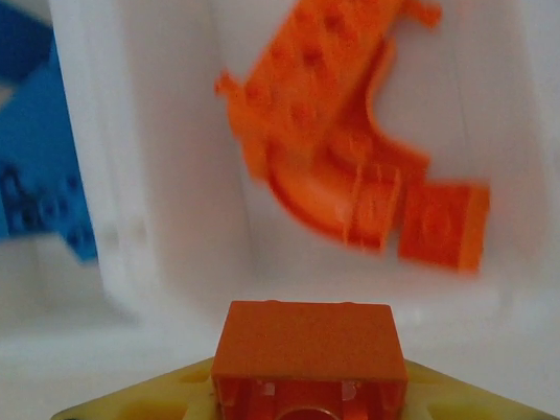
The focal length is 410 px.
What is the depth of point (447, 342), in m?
0.177
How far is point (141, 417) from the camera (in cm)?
7.2
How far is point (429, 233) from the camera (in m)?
0.152
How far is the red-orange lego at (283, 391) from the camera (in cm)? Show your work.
Real size ≈ 3.2 cm
Opposite edges: (216, 391), (404, 391)
Size in pixels = 404 - 216 = 188 px
Depth = focal length × real size / size in pixels = 410 × 3.2 / 188 = 7.0 cm
